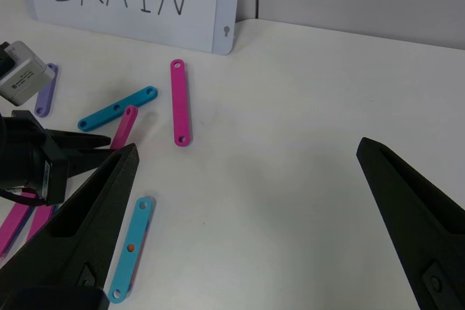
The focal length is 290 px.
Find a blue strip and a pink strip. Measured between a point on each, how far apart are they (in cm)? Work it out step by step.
Blue strip: pixel (94, 121), depth ≈ 38.7 cm
Pink strip: pixel (182, 128), depth ≈ 36.7 cm
Gap in the image plane ≈ 12.3 cm
Depth gap = 38.7 - 36.7 = 2.0 cm
Straight-line distance = sqrt(gap in the image plane^2 + depth gap^2) = sqrt(12.3^2 + 2.0^2) = 12.5 cm
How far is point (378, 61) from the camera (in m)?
0.39
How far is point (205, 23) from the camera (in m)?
0.39
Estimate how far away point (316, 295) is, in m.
0.31
